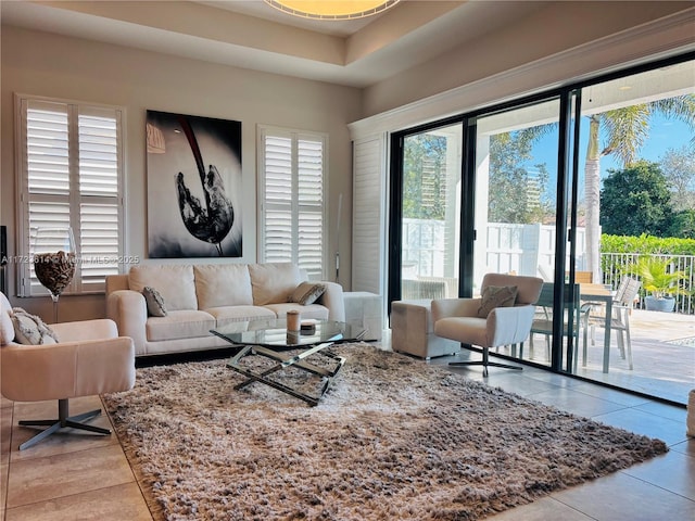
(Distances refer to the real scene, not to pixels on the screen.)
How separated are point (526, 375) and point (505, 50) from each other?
2929mm

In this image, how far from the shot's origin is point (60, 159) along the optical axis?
5000 millimetres

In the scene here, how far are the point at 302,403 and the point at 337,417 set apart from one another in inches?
13.9

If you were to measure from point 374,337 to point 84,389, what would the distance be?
11.2 ft

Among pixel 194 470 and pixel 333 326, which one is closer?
pixel 194 470

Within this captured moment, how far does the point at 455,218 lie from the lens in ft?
18.1

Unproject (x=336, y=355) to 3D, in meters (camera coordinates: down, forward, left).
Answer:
(0.82, 4.34, 0.10)

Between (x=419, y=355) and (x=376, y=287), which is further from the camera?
(x=376, y=287)

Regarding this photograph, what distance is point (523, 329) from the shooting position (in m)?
4.39

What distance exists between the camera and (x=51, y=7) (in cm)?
433

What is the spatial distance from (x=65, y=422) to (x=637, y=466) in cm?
314

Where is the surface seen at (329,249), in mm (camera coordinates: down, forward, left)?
(-149, 6605, 234)

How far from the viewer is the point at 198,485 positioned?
7.41ft

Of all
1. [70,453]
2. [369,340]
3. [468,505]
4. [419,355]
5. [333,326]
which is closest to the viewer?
[468,505]

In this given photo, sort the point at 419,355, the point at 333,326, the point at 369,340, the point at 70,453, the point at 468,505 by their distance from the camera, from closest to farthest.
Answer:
the point at 468,505
the point at 70,453
the point at 333,326
the point at 419,355
the point at 369,340

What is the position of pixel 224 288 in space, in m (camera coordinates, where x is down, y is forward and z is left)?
(0.28, 5.20, 1.27)

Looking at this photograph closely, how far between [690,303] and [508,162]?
6.66 feet

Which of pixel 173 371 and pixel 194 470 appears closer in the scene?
pixel 194 470

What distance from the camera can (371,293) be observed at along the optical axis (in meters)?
6.24

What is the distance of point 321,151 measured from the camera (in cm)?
648

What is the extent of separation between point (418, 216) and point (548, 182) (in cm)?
182

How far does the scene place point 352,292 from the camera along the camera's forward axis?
20.9 ft

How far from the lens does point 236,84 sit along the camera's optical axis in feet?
19.3
